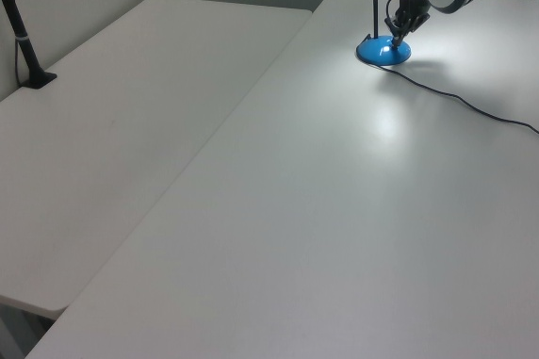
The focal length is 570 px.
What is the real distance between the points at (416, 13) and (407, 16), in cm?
3.5
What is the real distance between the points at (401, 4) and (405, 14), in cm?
2.9
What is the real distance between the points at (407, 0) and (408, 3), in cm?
0.7
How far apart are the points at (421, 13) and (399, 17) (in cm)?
5.3
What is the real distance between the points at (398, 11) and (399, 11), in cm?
0.4
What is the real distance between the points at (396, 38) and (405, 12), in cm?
9.2
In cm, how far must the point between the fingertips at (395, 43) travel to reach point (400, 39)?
3.1
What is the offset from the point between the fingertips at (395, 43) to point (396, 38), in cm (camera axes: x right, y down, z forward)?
-0.3, -0.9, -3.1
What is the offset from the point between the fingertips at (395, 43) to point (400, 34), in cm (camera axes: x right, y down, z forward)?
0.4, -1.5, -4.9
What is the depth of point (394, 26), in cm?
138.0
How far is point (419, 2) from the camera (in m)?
1.316
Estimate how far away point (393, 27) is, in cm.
138.1
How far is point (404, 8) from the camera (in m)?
1.345
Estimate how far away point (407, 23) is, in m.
1.382
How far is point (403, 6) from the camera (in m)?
1.344
